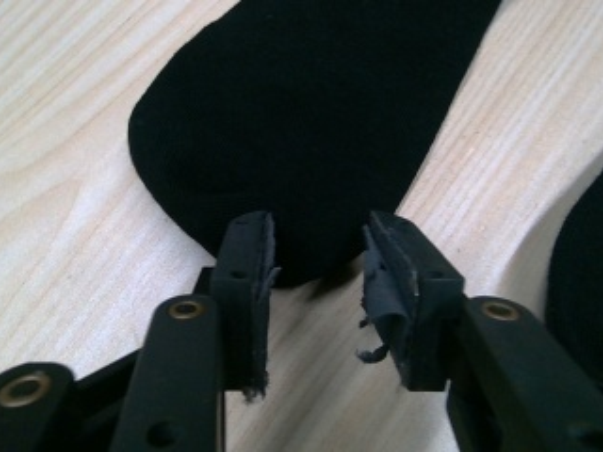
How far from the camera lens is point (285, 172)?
0.354 ft

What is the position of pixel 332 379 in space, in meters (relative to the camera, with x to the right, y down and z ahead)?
(0.008, 0.040, 0.106)

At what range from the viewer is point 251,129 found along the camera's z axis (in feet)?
0.374

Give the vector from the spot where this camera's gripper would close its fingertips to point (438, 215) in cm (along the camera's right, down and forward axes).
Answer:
(3.5, -1.1, 0.6)

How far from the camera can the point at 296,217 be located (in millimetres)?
101

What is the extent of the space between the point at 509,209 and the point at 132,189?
0.369 feet

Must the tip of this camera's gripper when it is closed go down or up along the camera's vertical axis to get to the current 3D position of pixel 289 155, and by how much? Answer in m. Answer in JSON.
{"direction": "up", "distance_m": 0.027}

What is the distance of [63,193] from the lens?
126mm

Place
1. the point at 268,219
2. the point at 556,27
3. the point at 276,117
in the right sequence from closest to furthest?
1. the point at 268,219
2. the point at 276,117
3. the point at 556,27

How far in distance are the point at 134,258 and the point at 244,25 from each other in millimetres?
82

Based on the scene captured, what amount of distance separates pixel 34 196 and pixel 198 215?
6.4cm

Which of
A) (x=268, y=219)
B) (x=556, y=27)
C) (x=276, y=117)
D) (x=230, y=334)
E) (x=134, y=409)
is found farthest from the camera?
(x=556, y=27)

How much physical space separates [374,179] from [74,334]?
9.3 cm

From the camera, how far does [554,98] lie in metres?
0.131

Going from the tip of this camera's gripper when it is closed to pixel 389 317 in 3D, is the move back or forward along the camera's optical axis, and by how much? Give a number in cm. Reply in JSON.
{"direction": "back", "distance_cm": 3.5}

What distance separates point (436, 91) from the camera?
0.391 ft

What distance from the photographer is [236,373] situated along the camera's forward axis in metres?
0.072

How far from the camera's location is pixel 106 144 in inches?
5.15

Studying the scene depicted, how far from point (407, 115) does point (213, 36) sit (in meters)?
0.067

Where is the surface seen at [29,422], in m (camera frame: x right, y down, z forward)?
(-0.033, 0.024, 0.048)

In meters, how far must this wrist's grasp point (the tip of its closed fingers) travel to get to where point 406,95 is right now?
0.052

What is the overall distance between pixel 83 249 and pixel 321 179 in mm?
74

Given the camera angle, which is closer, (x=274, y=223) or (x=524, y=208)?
(x=274, y=223)

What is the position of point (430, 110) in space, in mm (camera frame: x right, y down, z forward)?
(36, -33, 117)

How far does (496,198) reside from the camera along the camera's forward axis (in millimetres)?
121

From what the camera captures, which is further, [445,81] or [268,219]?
[445,81]

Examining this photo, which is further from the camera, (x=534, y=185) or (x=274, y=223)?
(x=534, y=185)
